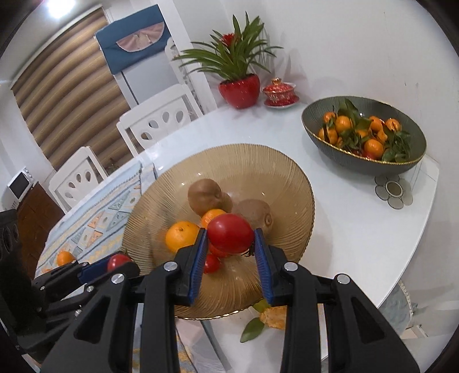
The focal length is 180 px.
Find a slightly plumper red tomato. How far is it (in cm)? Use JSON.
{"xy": [230, 233], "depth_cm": 11.0}
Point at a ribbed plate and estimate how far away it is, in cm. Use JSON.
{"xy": [244, 170], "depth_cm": 29.6}
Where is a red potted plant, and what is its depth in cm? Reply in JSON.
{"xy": [231, 54], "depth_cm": 45.7}
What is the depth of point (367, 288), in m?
0.14
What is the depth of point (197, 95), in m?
0.84
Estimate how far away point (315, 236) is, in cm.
21.6
